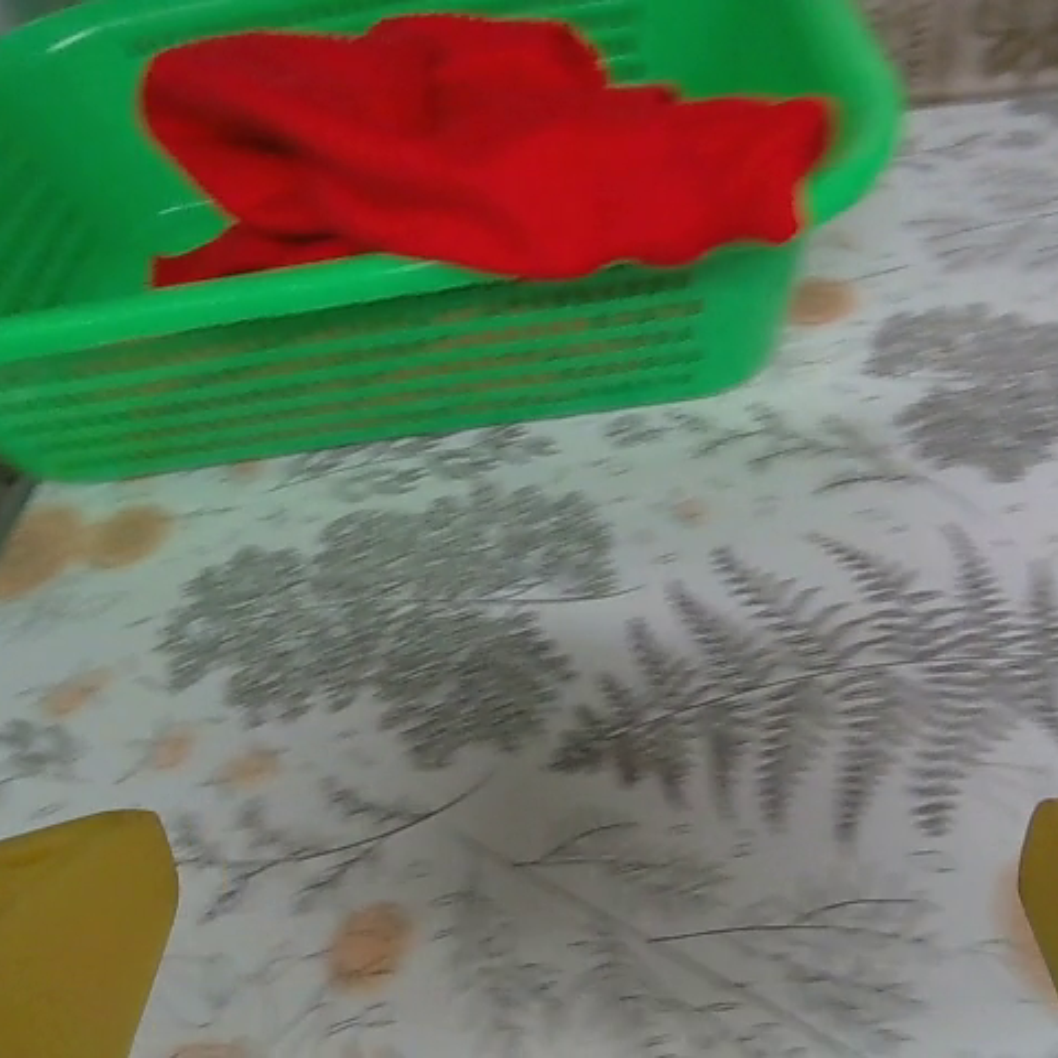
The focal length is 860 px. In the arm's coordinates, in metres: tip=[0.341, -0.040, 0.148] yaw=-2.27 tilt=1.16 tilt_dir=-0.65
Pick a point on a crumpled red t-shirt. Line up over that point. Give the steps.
Crumpled red t-shirt: pixel (466, 144)
Where the gripper would land: (674, 1056)
Offset right in the picture ≈ -0.032 m
Offset up in the picture ≈ 0.184 m
Picture right, in the arm's axes = (cos(yaw), sin(yaw)) = (cos(-2.27), sin(-2.27)) = (-0.644, -0.765)
Picture up, in the arm's axes = (-sin(yaw), cos(yaw)) = (0.765, -0.644)
Move = offset right × picture right + offset up × picture up = -0.032 × (-0.644, -0.765) + 0.184 × (0.765, -0.644) = (0.161, -0.094) m
Goal = tip + move = (0.341, -0.040) + (0.161, -0.094) = (0.502, -0.134) m
Length of the move = √(0.161² + (-0.094)²) = 0.186 m
Lined up already (within 0.02 m)? 0.186 ≥ 0.02, so no
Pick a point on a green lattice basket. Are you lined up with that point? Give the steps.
Green lattice basket: pixel (333, 364)
Where the gripper would land: (674, 1056)
Offset right in the picture ≈ -0.092 m
Offset up in the picture ≈ 0.187 m
Picture right, in the arm's axes = (cos(yaw), sin(yaw)) = (cos(-2.27), sin(-2.27)) = (-0.644, -0.765)
Picture up, in the arm's axes = (-sin(yaw), cos(yaw)) = (0.765, -0.644)
Move = offset right × picture right + offset up × picture up = -0.092 × (-0.644, -0.765) + 0.187 × (0.765, -0.644) = (0.202, -0.050) m
Goal = tip + move = (0.341, -0.040) + (0.202, -0.050) = (0.543, -0.090) m
Length of the move = √(0.202² + (-0.050)²) = 0.208 m
Lined up (within 0.02 m)? 0.208 ≥ 0.02, so no
